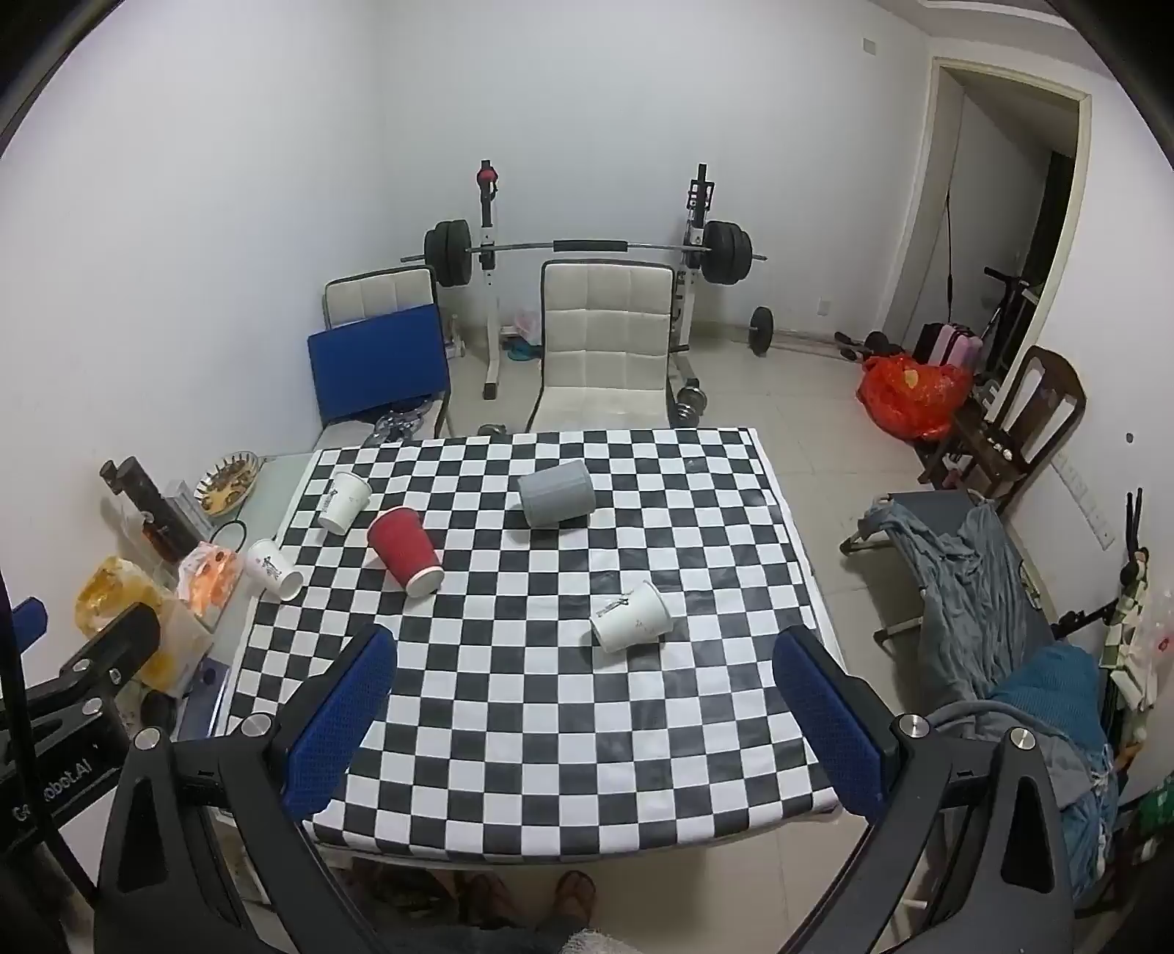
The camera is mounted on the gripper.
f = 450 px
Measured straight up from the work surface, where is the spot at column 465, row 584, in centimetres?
about 0.0 cm
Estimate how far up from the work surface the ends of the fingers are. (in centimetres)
about 44.0 cm
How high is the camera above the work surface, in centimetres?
about 56.2 cm
